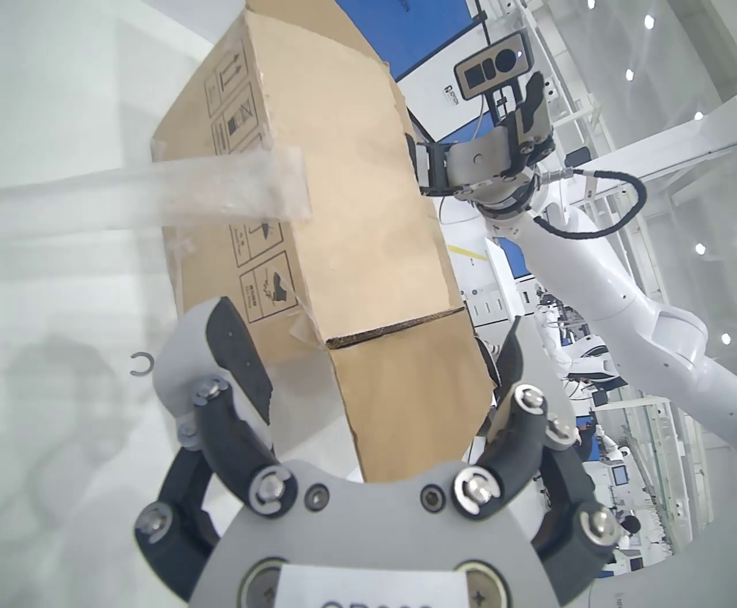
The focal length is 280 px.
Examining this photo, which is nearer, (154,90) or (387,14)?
(154,90)

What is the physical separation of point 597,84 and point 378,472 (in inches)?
274.87

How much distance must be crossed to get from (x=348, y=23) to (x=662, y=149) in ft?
18.41

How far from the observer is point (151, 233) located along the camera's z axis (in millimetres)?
235

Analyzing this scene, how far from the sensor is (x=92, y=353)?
186 mm

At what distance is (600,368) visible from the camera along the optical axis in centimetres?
152.8

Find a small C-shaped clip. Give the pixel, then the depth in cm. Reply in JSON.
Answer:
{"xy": [140, 364], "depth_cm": 20.6}

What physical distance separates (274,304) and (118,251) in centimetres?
16.3

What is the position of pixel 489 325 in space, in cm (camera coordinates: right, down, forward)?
(124.5, 23.6, 302.5)

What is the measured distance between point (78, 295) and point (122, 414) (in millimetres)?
93

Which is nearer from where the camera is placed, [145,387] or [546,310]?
[145,387]

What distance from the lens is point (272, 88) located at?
6.53 inches

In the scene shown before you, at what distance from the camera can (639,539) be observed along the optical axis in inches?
154.65

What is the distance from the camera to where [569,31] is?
4310 millimetres

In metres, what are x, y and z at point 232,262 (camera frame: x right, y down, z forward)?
(-0.098, -0.029, 0.186)

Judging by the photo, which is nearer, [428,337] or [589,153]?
[428,337]

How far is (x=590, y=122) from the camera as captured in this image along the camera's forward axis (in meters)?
4.68

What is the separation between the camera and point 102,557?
0.517 feet
